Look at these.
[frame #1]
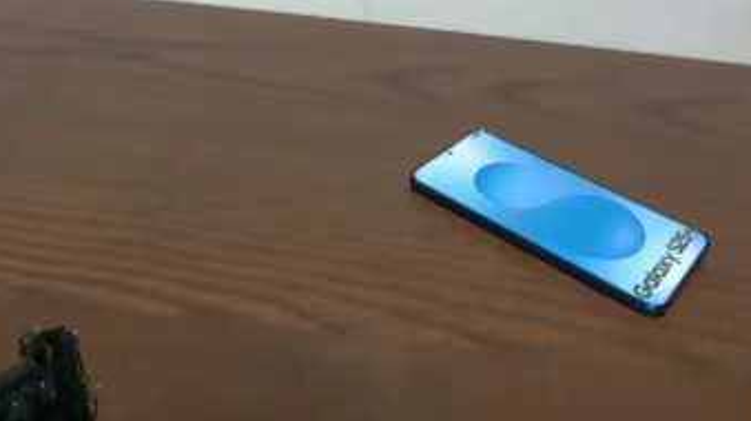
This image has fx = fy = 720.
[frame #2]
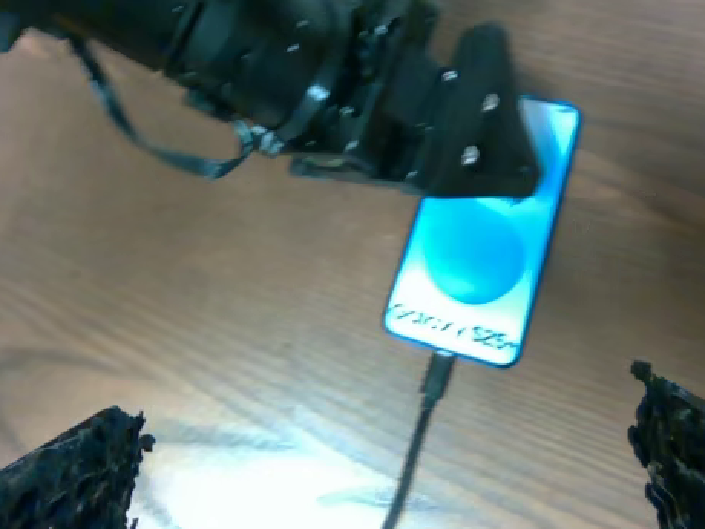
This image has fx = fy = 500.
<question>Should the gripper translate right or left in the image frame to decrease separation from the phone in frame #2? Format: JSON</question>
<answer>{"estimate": "right"}</answer>
